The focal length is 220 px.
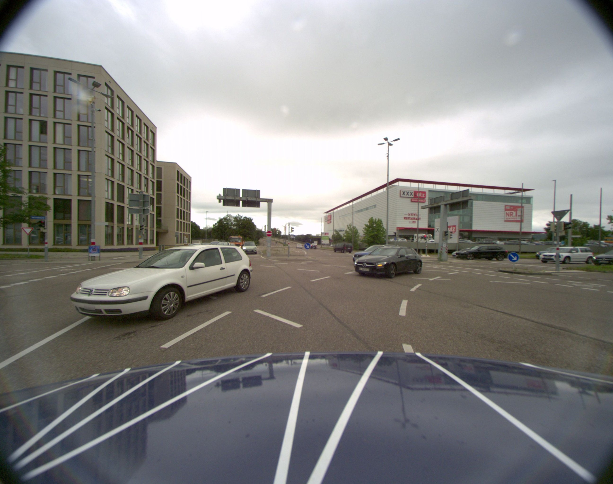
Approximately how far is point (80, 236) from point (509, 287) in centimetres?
4640

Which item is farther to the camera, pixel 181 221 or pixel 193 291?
pixel 181 221

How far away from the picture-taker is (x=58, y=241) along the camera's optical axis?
3035 centimetres

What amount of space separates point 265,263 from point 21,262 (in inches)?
749

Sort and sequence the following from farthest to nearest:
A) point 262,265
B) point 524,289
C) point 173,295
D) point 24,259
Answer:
1. point 24,259
2. point 262,265
3. point 524,289
4. point 173,295

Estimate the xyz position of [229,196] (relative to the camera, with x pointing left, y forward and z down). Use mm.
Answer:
(7755, 21379, -4756)

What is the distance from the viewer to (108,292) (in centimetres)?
383

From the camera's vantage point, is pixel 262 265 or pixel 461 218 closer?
pixel 262 265

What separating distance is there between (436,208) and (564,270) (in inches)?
421

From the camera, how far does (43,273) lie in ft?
37.1

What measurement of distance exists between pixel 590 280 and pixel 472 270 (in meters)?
4.95

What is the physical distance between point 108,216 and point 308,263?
34.6m

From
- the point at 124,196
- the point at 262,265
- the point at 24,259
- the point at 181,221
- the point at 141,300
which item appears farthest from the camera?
the point at 181,221

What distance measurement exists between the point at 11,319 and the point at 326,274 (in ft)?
32.8

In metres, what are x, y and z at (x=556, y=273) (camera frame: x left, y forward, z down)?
(-15.65, 13.53, 1.79)

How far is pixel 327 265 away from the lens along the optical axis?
15.7 meters

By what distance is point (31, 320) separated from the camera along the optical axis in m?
4.61

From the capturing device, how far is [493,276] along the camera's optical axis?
12.2 meters

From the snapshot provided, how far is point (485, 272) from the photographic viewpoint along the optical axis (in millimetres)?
13716

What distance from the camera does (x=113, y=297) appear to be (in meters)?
3.67

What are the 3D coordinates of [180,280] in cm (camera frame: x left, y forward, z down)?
(267, 452, 76)

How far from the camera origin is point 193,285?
4774 mm

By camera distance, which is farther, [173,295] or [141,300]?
[173,295]
